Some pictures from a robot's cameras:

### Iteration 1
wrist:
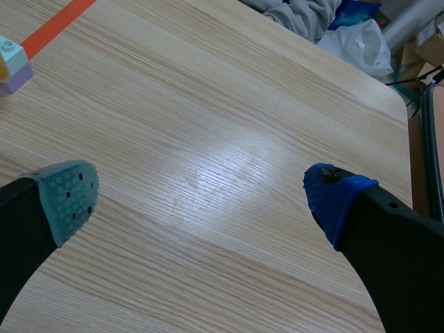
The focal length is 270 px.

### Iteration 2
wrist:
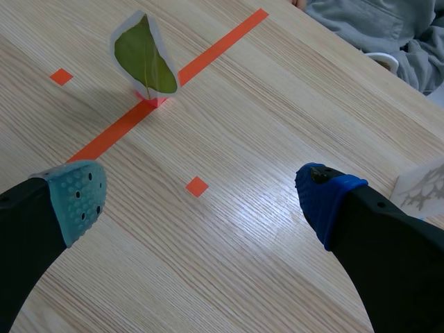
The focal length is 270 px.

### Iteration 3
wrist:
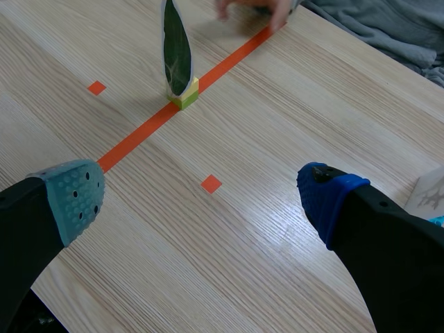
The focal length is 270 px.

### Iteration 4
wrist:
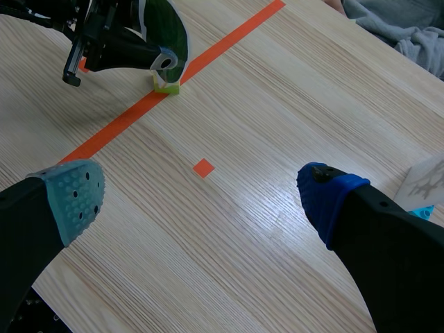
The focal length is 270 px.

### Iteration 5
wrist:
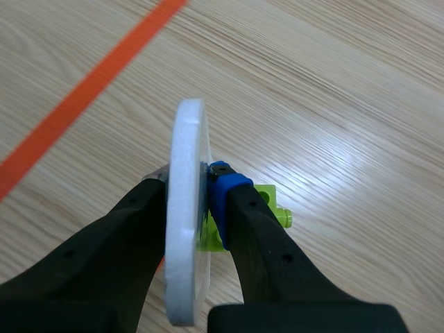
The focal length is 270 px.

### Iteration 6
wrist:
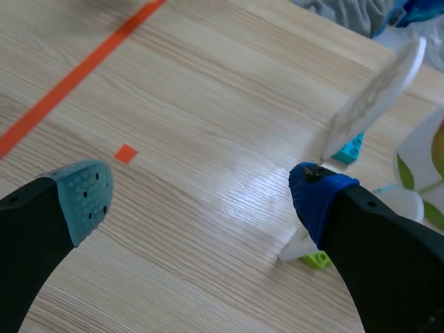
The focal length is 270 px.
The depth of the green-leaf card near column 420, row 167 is 242 mm.
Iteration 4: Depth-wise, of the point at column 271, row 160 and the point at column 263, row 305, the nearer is the point at column 263, row 305.
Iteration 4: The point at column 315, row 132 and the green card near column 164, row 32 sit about 231 mm from each other.
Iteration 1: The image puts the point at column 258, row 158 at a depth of 345 mm.
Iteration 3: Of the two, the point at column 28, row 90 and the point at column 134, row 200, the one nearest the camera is the point at column 134, row 200.
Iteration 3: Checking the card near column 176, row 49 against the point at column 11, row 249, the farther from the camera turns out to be the card near column 176, row 49.
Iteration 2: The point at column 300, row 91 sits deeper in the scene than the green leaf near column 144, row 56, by 132 mm.
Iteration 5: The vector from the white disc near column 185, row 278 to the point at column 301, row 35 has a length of 248 mm.
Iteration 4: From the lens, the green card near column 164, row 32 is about 278 mm away.
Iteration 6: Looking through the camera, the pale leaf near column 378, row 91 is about 275 mm away.
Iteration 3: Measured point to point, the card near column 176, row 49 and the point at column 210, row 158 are 136 mm apart.
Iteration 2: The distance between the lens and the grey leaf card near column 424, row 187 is 315 mm.
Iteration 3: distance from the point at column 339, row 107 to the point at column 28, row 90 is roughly 449 mm
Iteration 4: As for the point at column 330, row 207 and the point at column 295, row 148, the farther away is the point at column 295, row 148.
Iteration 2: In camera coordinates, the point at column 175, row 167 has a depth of 317 mm.
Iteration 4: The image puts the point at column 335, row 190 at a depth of 92 mm.
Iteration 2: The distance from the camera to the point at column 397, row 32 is 639 mm.
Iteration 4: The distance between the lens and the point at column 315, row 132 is 376 mm.
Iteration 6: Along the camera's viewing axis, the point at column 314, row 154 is 352 mm out.
